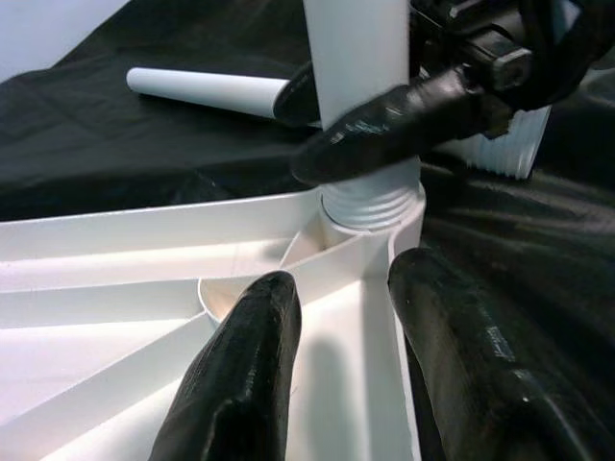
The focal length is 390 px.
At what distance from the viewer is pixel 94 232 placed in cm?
22.8

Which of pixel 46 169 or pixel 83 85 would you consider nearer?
pixel 46 169

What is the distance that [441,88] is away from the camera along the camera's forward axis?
13.6cm

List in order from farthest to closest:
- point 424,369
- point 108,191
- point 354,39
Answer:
point 108,191 → point 354,39 → point 424,369

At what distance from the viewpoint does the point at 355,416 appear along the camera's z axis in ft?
0.450

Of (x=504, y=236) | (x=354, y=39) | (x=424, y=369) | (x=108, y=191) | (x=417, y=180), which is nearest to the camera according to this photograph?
(x=424, y=369)

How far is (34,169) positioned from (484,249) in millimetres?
343

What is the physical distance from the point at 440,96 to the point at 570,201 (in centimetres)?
14.5

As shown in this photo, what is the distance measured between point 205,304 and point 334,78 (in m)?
0.108

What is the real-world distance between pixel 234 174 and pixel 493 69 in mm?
195

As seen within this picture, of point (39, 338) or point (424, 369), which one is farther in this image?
point (39, 338)

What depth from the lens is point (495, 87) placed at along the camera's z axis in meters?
0.135

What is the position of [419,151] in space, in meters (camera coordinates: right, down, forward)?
(0.040, -0.029, 0.145)

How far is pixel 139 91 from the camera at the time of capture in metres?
0.397

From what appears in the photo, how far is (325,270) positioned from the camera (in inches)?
6.85

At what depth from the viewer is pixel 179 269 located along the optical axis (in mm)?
211

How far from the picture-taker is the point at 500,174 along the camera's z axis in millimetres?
249

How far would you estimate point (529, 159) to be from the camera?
23.2 cm

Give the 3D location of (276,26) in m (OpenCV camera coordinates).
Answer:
(-0.039, -0.226, 0.429)

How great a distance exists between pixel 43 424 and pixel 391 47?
7.25 inches

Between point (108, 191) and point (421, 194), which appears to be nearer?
point (421, 194)

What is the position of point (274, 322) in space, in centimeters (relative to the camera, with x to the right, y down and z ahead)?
(-0.7, 1.8, 7.5)

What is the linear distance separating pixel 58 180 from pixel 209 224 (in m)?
0.173
